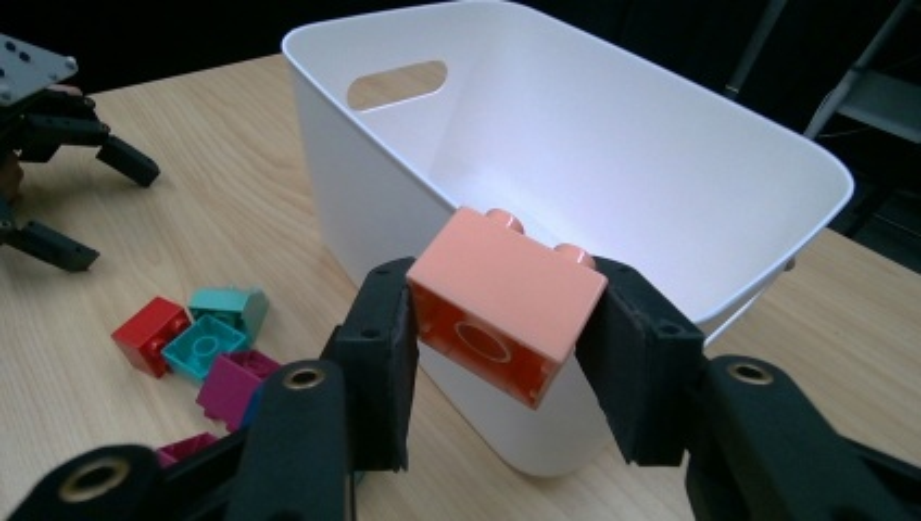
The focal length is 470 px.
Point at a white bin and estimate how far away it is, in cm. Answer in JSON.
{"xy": [609, 185], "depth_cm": 32.7}
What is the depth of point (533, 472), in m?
0.235
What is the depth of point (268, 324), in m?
0.299
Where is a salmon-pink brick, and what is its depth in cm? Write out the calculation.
Pixel: (507, 298)
Edges: (426, 250), (574, 341)
Size in pixels = √((574 − 426)² + (341 − 250)²) = 174 px
True size ≈ 3.2 cm
Depth = focal length × true size ÷ size in pixels = 470 × 3.2 ÷ 174 = 8.6 cm
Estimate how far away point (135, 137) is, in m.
0.421
